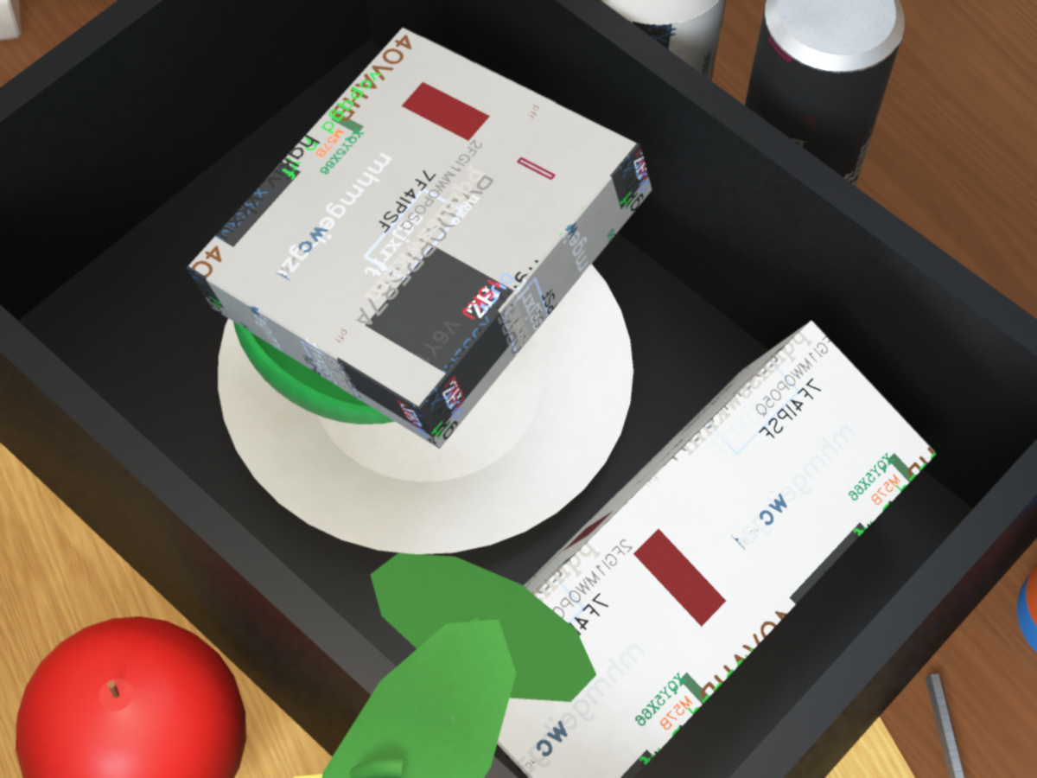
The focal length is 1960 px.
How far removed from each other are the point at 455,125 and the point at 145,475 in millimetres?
181

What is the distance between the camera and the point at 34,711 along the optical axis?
673 millimetres

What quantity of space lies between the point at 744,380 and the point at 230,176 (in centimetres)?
25.8

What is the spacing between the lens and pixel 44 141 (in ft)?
2.463

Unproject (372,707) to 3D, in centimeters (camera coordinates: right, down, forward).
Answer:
(-2.9, 6.4, 39.2)

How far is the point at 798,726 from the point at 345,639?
0.146 m

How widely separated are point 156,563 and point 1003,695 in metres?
0.326

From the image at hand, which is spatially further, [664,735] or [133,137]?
[133,137]

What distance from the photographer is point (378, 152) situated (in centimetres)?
73.6

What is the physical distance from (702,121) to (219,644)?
0.270 m

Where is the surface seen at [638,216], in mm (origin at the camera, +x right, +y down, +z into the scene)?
(50, -72, 823)

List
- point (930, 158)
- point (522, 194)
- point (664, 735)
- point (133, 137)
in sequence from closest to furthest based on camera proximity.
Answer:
point (664, 735)
point (522, 194)
point (133, 137)
point (930, 158)

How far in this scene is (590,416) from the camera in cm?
78.7

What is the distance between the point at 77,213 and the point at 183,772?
9.87 inches

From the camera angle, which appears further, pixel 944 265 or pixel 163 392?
pixel 163 392

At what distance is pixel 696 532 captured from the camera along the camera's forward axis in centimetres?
69.1

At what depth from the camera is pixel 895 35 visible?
0.738 meters

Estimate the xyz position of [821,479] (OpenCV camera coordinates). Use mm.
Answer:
(110, 33, 709)

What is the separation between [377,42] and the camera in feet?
2.918

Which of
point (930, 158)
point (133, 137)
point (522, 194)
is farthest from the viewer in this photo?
point (930, 158)

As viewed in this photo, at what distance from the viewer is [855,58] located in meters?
0.731

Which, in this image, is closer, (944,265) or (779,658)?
(944,265)

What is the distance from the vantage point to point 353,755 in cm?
38.9
